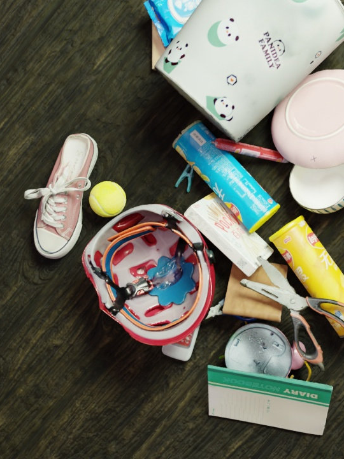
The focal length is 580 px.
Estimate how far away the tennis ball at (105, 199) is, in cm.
106.3
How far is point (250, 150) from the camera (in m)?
1.013
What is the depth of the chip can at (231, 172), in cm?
103.2
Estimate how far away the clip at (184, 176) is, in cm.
107.0
